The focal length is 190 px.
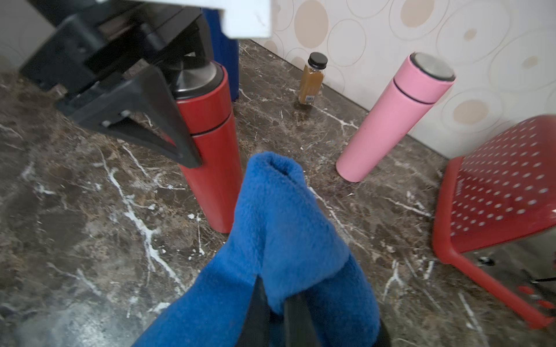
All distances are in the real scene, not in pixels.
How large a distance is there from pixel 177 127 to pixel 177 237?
218 millimetres

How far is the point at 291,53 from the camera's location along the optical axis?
0.623 m

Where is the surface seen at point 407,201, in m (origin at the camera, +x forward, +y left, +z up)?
(0.410, -0.275, -0.057)

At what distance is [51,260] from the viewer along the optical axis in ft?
0.838

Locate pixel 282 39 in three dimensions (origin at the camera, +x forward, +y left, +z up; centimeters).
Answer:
(61.3, -1.5, 39.2)

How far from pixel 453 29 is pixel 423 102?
29.0 cm

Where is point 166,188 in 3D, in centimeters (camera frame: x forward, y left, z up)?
(33.1, 18.9, -2.6)

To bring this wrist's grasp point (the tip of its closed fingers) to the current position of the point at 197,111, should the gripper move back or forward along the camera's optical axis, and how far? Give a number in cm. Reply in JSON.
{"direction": "forward", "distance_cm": 4.6}

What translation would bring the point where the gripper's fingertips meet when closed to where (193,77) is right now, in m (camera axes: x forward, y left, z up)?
(0.048, 0.063, 0.116)

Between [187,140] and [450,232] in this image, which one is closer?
[187,140]

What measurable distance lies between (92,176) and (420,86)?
0.500 meters

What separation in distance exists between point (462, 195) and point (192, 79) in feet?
1.542

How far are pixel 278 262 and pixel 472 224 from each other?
38.7 centimetres

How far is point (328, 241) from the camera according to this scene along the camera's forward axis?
0.072m

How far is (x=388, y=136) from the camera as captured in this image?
0.303 meters

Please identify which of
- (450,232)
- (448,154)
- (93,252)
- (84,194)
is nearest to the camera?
(93,252)

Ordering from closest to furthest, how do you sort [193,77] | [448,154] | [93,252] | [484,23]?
[193,77] → [93,252] → [484,23] → [448,154]

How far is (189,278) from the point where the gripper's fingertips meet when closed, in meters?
0.234

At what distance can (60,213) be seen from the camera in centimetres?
28.5

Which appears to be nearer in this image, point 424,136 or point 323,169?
point 323,169

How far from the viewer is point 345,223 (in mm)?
359

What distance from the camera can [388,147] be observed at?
32.1 cm

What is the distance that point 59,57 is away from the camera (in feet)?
0.318

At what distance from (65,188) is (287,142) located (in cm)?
38.6

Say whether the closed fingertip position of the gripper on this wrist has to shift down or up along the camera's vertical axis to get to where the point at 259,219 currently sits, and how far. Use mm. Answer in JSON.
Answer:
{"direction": "up", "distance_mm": 32}

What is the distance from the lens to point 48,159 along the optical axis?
32.1cm

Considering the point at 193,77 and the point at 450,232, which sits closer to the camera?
the point at 193,77
